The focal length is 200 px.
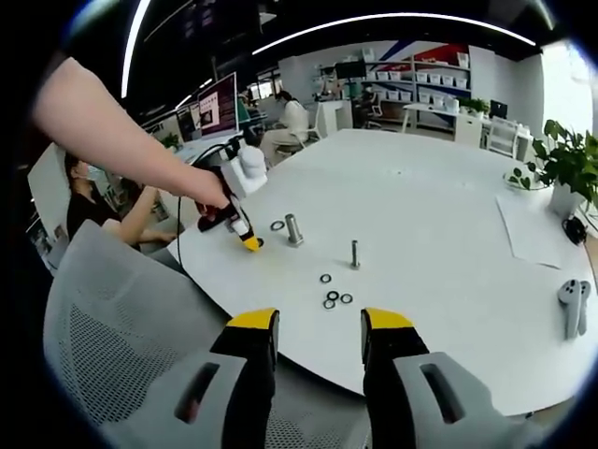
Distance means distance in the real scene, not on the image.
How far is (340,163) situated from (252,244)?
0.470 metres

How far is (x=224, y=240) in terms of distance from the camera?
44.5 cm

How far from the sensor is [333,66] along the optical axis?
408.4cm

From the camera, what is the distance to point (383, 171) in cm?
59.3

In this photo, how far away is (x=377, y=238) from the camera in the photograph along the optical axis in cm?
36.9

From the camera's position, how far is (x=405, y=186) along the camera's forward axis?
50.4cm

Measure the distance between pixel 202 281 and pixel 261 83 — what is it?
19.094ft

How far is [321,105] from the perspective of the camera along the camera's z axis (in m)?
3.511

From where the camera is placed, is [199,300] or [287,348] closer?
[287,348]

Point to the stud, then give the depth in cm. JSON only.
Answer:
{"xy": [293, 229], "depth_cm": 37.2}

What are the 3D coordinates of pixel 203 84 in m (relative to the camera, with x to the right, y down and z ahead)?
(-2.958, -3.830, 3.774)

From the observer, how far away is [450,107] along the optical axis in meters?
2.181

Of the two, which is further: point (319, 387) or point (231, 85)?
point (231, 85)

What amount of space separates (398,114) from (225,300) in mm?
5674

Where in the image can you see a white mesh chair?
(121,327)

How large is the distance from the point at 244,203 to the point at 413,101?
585.7cm

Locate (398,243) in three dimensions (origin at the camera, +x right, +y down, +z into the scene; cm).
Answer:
(16.7, 3.7, 34.8)

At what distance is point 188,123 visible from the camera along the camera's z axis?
4130 mm

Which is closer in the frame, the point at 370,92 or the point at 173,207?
the point at 173,207
